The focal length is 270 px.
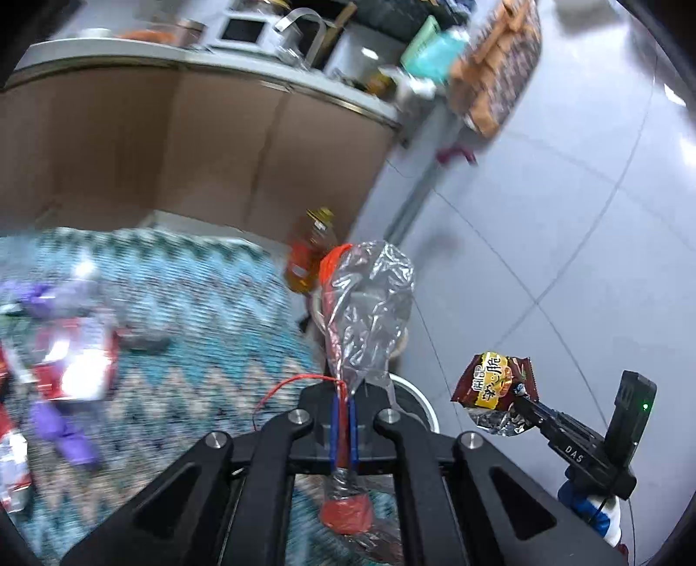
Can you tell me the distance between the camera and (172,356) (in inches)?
8.78

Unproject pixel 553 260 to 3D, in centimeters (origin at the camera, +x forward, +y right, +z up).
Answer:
(39.7, 40.4, 6.3)

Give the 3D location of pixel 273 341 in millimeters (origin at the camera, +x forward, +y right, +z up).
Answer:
(288, -80, -54)

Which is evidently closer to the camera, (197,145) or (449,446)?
(449,446)

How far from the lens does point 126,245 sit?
0.282m

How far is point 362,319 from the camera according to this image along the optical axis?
102 mm

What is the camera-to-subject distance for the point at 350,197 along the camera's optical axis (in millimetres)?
1040

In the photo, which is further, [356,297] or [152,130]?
[152,130]

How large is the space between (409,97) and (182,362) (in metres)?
0.928

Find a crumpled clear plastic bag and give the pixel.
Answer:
(369, 304)

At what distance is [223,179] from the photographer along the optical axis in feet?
3.029

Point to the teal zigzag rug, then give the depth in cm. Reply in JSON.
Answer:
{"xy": [195, 314], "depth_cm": 27.3}

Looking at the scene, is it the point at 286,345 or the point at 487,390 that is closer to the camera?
the point at 487,390

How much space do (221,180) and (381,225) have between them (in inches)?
26.11

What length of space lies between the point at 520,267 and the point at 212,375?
0.577 meters

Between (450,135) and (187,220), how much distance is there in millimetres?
1084

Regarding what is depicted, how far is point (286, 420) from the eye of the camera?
0.237 feet

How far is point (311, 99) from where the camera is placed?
0.763 meters

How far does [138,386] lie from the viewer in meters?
0.182
